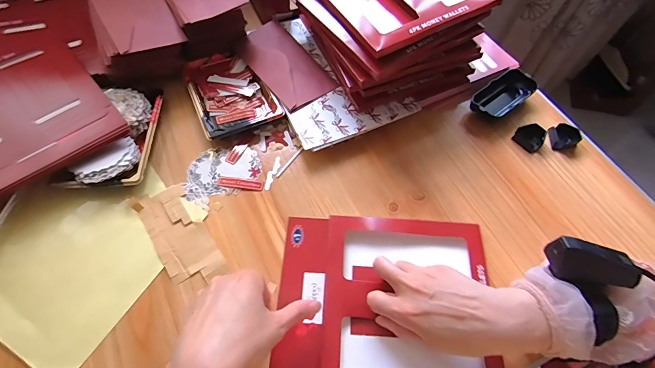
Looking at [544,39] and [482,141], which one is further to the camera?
[544,39]

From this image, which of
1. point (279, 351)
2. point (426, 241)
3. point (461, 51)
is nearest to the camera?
point (279, 351)

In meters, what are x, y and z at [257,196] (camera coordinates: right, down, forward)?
(-0.092, 0.016, 0.455)

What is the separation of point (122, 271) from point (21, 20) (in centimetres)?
47.2

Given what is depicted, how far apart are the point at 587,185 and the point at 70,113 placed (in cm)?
69.5

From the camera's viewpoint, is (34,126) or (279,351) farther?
(34,126)

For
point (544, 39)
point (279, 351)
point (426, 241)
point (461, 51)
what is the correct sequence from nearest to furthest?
1. point (279, 351)
2. point (426, 241)
3. point (461, 51)
4. point (544, 39)

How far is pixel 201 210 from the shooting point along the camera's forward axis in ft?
1.44

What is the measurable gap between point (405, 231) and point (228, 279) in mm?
215

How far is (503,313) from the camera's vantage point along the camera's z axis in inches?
12.23

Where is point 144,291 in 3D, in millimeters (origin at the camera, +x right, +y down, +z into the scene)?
(-205, 120, 390)

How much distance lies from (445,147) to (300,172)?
214 millimetres

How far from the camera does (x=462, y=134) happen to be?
0.52 meters

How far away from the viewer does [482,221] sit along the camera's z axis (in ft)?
1.46

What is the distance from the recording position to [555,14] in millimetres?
1238

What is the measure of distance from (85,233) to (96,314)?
0.10m

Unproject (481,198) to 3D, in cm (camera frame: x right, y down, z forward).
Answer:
(20.2, 2.0, 46.0)

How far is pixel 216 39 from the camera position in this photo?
21.87 inches

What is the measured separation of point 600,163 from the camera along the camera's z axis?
1.609 ft

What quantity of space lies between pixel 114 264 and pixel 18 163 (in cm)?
17.1

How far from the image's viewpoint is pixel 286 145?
1.628 feet

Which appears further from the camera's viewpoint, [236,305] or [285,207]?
[285,207]

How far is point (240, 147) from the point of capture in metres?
0.49
